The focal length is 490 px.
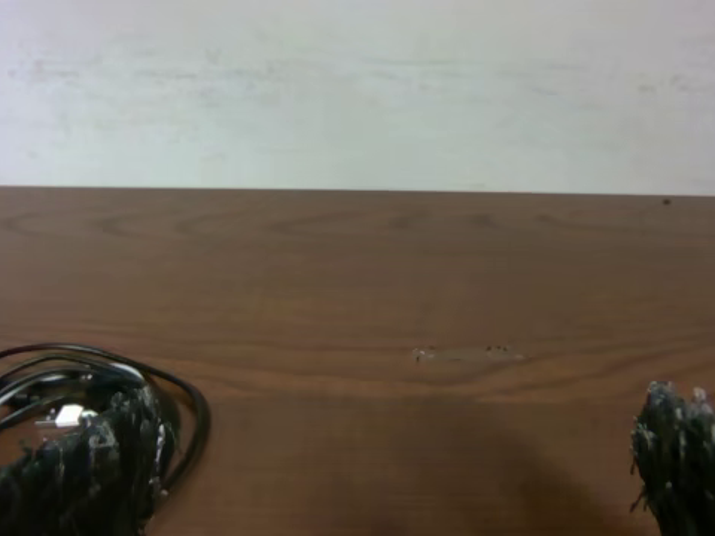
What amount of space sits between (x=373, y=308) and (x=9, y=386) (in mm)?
255

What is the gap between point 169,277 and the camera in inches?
17.91

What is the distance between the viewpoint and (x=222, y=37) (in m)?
0.54

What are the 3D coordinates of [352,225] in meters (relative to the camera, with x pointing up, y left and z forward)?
(0.047, 0.005, 0.539)

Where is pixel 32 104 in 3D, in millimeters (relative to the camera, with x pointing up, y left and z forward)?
(196, 389, 596)

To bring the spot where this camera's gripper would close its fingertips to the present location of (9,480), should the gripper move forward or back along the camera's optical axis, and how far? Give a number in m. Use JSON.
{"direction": "back", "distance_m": 0.029}

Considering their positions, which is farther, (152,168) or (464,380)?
(152,168)

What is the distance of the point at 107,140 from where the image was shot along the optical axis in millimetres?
610

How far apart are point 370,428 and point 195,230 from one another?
0.33 m

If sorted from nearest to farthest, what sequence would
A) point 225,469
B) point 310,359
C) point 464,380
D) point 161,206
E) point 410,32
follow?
1. point 225,469
2. point 464,380
3. point 310,359
4. point 410,32
5. point 161,206

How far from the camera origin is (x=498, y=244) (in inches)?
19.38

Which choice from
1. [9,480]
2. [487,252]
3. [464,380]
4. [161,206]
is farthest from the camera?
[161,206]

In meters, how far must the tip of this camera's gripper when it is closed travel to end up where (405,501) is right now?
0.19

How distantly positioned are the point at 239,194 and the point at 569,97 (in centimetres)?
41.3

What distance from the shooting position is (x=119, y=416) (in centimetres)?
8.7

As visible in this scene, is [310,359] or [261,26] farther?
[261,26]

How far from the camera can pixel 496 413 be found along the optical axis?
12.11 inches

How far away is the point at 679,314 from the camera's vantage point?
0.39 meters

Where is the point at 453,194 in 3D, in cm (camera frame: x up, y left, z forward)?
(9.3, -12.2, 60.5)

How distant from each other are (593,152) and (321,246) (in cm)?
35.1

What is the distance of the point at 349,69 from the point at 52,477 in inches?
21.22

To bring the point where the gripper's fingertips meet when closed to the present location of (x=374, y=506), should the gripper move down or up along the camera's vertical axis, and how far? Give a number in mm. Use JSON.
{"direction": "down", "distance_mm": 93}

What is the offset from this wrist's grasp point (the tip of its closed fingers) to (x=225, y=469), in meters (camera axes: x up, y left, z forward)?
(-0.081, 0.080, 0.186)

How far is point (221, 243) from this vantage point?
509 mm

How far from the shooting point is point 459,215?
55.5 centimetres

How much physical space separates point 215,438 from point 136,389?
6.7 centimetres

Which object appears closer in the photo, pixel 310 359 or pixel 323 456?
pixel 323 456
